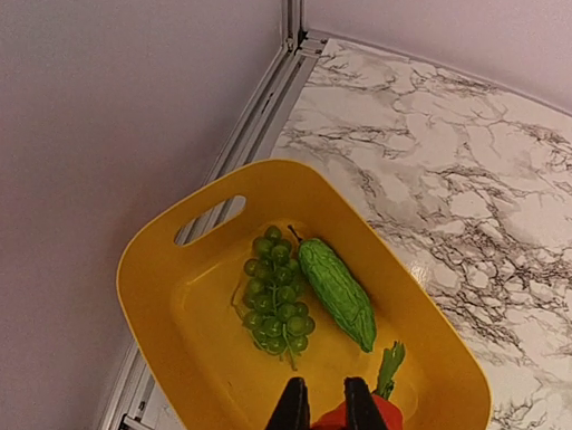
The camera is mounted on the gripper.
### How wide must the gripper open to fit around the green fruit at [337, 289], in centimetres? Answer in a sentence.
Edge to edge, the green fruit at [337, 289] spans 4 centimetres.

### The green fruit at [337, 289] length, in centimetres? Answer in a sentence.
The actual length of the green fruit at [337, 289] is close to 12 centimetres.

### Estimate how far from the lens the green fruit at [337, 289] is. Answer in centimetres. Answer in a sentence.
Along the camera's viewing axis, the green fruit at [337, 289] is 36 centimetres out.

